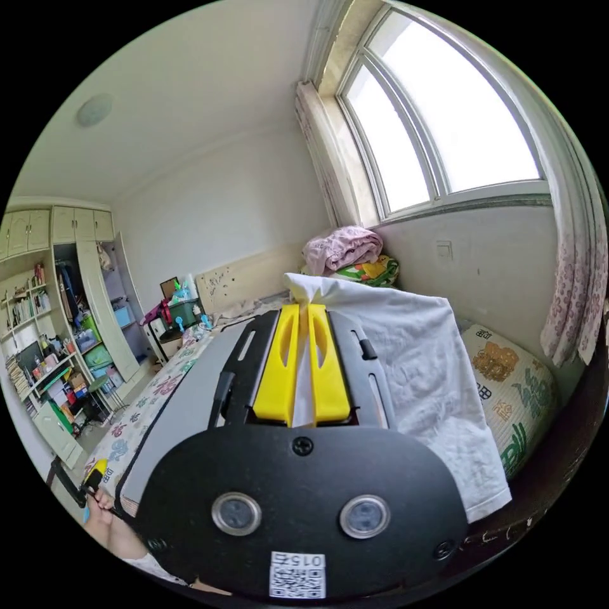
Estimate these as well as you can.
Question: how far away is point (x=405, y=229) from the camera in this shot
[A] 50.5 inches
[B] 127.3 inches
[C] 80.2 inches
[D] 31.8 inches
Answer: A

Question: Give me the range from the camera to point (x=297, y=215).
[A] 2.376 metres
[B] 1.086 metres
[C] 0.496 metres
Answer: A

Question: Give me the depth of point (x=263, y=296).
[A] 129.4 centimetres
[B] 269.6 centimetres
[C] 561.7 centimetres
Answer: B

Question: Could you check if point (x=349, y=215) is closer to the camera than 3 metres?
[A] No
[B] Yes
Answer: B

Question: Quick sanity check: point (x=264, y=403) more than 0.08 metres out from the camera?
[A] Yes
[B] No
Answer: B

